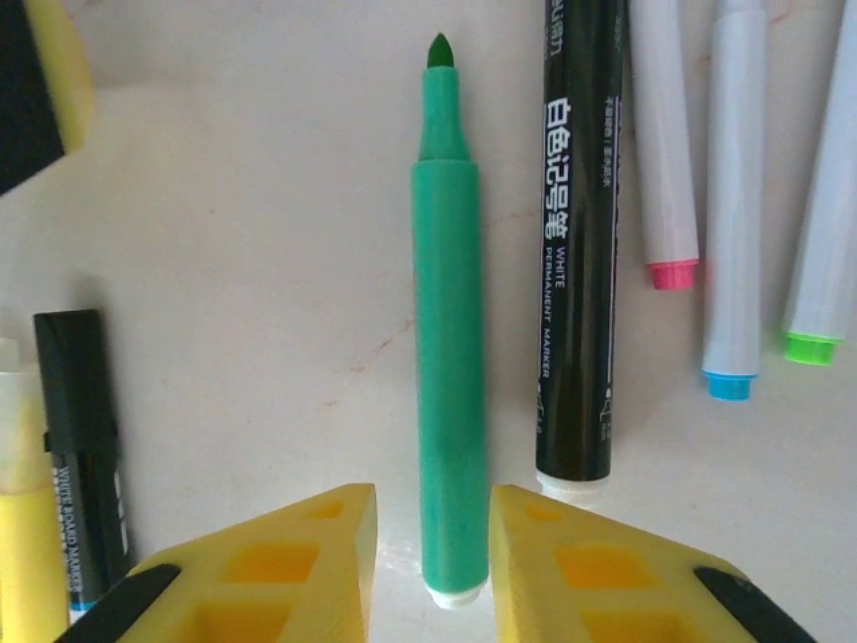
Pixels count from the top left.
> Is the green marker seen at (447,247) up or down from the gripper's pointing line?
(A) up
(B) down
(A)
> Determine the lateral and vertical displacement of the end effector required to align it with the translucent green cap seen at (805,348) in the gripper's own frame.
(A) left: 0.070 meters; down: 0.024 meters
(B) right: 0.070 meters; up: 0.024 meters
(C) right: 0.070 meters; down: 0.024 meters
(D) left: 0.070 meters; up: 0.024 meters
(B)
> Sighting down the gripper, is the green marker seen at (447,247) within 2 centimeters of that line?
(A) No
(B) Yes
(A)
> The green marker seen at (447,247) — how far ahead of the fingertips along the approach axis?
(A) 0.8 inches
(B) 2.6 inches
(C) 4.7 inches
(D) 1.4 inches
(D)
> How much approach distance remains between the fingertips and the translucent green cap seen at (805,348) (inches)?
0.7 inches
